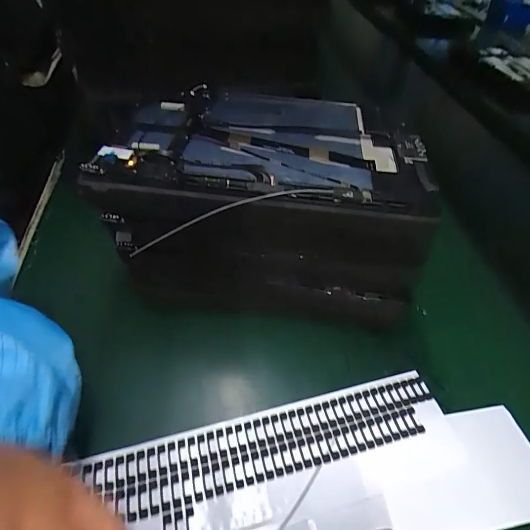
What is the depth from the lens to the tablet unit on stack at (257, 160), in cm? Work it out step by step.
Edge pixels: (78, 166), (427, 160)
Actual size across the line of sight ≈ 27.8 cm
Size in pixels = √((427 - 78)² + (166 - 160)²) = 349 px
Focal length ≈ 360 px
Depth = focal length × actual size / size in pixels = 360 × 27.8 / 349 = 28.7 cm
